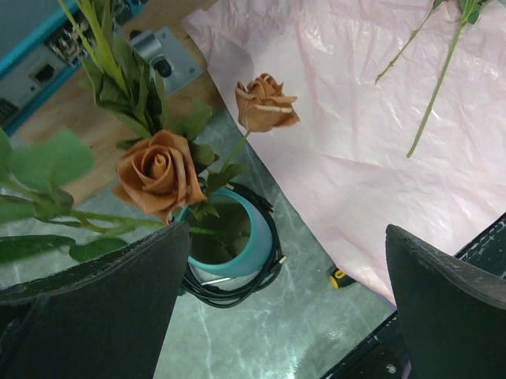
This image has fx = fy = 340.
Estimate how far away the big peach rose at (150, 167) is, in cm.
18.1
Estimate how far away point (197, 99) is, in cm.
52.8
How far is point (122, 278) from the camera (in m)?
0.093
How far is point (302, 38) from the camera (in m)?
0.541
